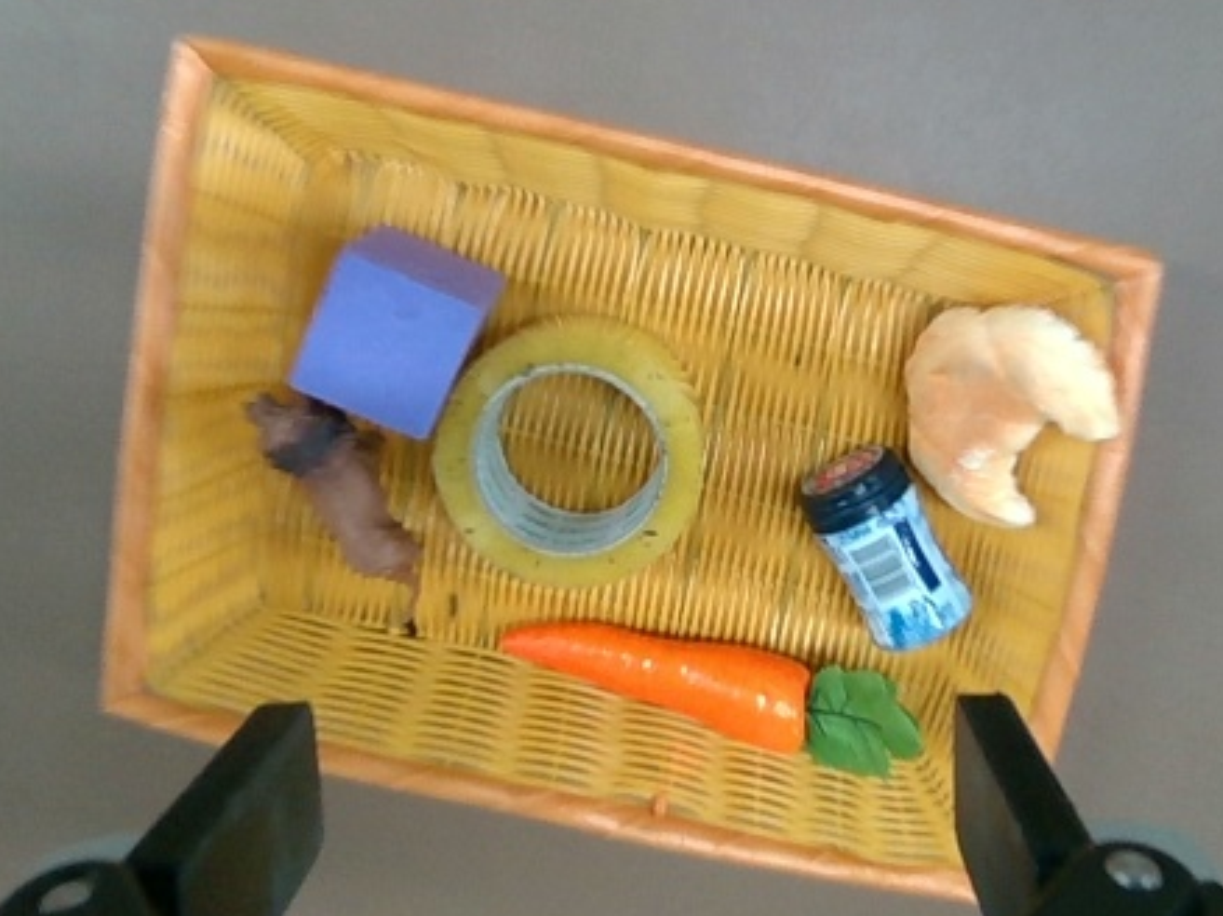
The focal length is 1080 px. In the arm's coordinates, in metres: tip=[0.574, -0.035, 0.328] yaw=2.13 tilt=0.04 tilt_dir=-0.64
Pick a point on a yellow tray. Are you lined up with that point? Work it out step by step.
Yellow tray: at (794, 286)
Going straight down, the gripper lands at: (702, 363)
Error right in the picture: about 0.040 m
Error up in the picture: about 0.034 m
Picture right, in the arm's axes = (cos(yaw), sin(yaw)) = (cos(2.13), sin(2.13)) = (-0.531, 0.848)
Picture up, in the arm's axes = (-sin(yaw), cos(yaw)) = (-0.848, -0.531)
Move = error right * picture right + error up * picture up = 0.040 * (-0.531, 0.848) + 0.034 * (-0.848, -0.531) = (-0.050, 0.016) m
New position = tip + move = (0.574, -0.035) + (-0.050, 0.016) = (0.524, -0.019) m
Distance to move = sqrt((-0.050)^2 + 0.016^2) = 0.052 m
Lined up (within 0.02 m)? 0.052 >= 0.02, so no
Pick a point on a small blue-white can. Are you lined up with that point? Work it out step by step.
Small blue-white can: at (861, 504)
Going straight down, the gripper lands at: (702, 363)
Error right in the picture: about 0.066 m
Error up in the picture: about -0.052 m
Picture right, in the arm's axes = (cos(yaw), sin(yaw)) = (cos(2.13), sin(2.13)) = (-0.531, 0.848)
Picture up, in the arm's axes = (-sin(yaw), cos(yaw)) = (-0.848, -0.531)
Move = error right * picture right + error up * picture up = 0.066 * (-0.531, 0.848) + (-0.052) * (-0.848, -0.531) = (0.009, 0.084) m
New position = tip + move = (0.574, -0.035) + (0.009, 0.084) = (0.583, 0.049) m
Distance to move = sqrt(0.009^2 + 0.084^2) = 0.084 m
Lined up (within 0.02 m)? 0.084 >= 0.02, so no
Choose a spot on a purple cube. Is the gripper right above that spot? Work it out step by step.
Purple cube: at (403, 303)
Going straight down, the gripper lands at: (702, 363)
Error right in the picture: about -0.111 m
Error up in the picture: about 0.035 m
Picture right, in the arm's axes = (cos(yaw), sin(yaw)) = (cos(2.13), sin(2.13)) = (-0.531, 0.848)
Picture up, in the arm's axes = (-sin(yaw), cos(yaw)) = (-0.848, -0.531)
Move = error right * picture right + error up * picture up = -0.111 * (-0.531, 0.848) + 0.035 * (-0.848, -0.531) = (0.029, -0.113) m
New position = tip + move = (0.574, -0.035) + (0.029, -0.113) = (0.603, -0.148) m
Distance to move = sqrt(0.029^2 + (-0.113)^2) = 0.117 m
Lined up (within 0.02 m)? 0.117 >= 0.02, so no
